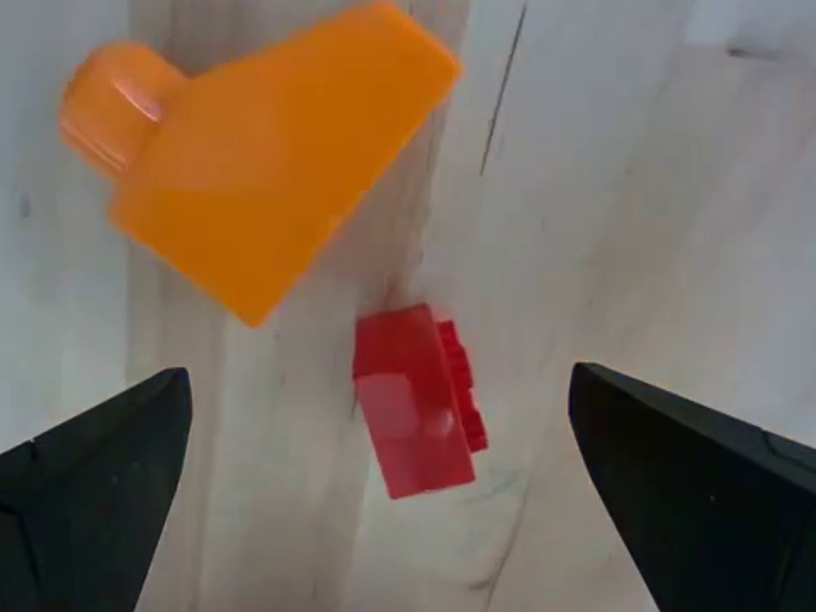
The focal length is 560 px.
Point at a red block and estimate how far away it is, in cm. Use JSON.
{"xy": [413, 371], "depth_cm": 11.3}
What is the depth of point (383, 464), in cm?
11.9
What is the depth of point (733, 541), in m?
0.07
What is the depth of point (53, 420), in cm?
15.9
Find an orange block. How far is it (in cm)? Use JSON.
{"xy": [247, 150], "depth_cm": 10.1}
